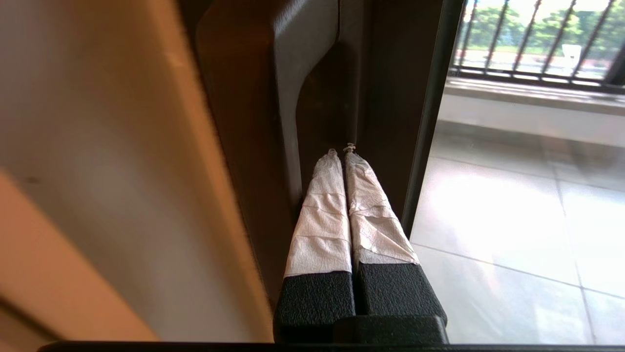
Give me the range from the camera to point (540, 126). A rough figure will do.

1.4 m

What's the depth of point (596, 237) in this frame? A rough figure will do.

1.2 m

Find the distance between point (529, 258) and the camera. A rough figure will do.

1.2 m

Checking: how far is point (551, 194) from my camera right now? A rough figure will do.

1.4 m

